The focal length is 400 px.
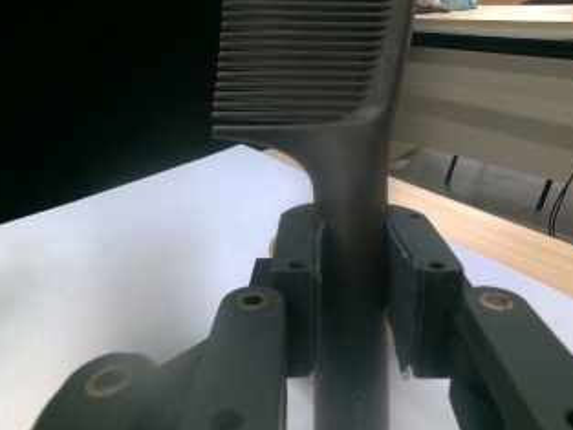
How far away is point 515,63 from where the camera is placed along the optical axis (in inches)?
48.65

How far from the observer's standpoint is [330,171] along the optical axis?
3.39 inches

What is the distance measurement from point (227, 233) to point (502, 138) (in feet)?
4.275

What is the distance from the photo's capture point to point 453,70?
141.2 centimetres

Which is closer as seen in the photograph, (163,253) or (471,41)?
(163,253)

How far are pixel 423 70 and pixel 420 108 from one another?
15.3 centimetres

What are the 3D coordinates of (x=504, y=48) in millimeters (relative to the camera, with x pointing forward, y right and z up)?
(910, 521, 399)

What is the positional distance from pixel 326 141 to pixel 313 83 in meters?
0.013

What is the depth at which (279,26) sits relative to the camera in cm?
8.6

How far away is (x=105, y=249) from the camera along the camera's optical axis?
0.416 m

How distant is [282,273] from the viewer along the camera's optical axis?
7.5 centimetres

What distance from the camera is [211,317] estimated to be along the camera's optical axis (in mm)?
313

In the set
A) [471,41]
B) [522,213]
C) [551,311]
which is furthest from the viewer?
[522,213]

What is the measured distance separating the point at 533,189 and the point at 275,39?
6.522 ft

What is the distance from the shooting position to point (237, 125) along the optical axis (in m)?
0.091

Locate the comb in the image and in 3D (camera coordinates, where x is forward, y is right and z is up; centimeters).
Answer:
[348, 160], at (8.5, 1.3, 1.2)

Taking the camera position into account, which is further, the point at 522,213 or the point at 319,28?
the point at 522,213

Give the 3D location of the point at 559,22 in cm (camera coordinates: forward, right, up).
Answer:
(103.1, 74.8, 52.8)
